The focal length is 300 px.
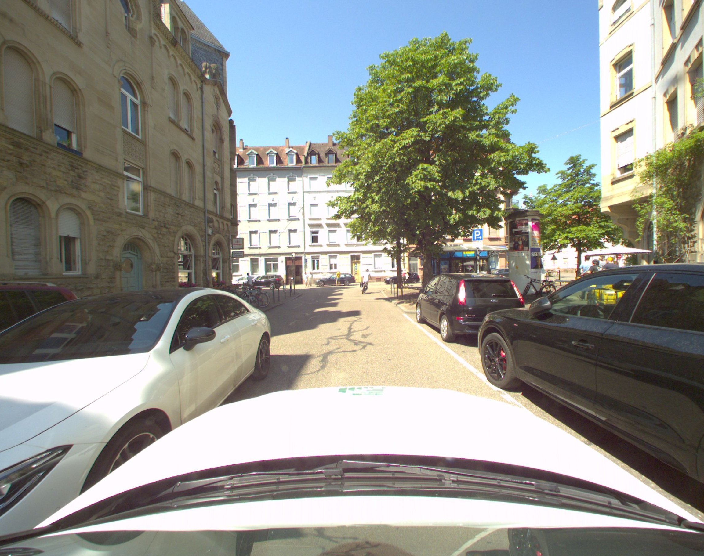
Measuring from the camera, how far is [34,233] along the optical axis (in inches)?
331

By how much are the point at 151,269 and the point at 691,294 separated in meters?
15.5

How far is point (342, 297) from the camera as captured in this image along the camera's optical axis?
63.2ft

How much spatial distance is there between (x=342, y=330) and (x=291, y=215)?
33930mm

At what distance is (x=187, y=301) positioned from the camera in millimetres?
2972

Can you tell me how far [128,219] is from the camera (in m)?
11.6

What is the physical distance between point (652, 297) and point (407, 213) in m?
12.7

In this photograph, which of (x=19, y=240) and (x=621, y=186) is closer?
(x=19, y=240)

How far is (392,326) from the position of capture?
28.5 ft

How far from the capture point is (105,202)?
34.4ft

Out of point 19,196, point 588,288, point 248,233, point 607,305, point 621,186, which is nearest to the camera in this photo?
point 607,305

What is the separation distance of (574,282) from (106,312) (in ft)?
16.7

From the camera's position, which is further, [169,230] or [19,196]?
[169,230]

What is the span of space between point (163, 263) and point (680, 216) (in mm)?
19573

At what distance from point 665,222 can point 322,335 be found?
11.4 m

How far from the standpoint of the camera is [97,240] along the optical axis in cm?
1018

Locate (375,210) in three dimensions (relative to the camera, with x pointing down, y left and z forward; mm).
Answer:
(-2453, -844, 10765)

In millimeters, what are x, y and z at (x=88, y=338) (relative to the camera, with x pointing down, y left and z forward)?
(661, 2927, 3368)

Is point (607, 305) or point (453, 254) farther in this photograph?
point (453, 254)

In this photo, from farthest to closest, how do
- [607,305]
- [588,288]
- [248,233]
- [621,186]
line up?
[248,233] > [621,186] > [588,288] > [607,305]

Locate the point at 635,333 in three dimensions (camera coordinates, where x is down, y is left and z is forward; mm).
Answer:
(406, -2093, 2145)

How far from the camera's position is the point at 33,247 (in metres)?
8.37

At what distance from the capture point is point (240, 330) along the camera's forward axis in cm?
372
